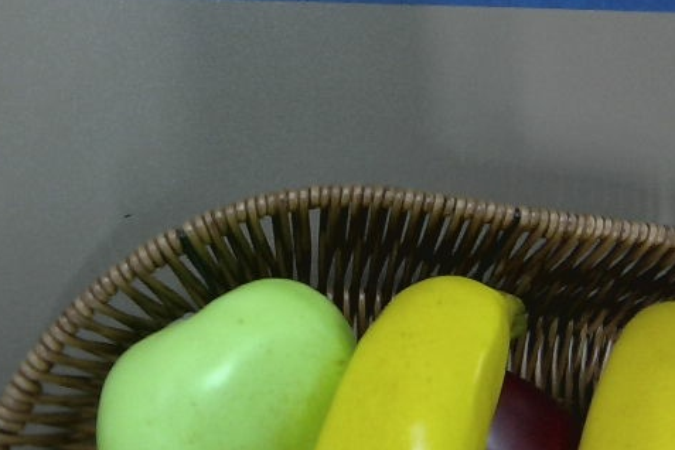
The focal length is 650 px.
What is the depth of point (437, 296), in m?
0.168
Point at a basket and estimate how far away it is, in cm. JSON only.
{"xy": [582, 272], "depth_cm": 22.3}
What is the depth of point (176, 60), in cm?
23.7
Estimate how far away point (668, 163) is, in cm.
25.7
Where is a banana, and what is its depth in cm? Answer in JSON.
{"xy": [399, 449], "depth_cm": 14.1}
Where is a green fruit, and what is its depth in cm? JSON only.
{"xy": [214, 405], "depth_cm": 16.2}
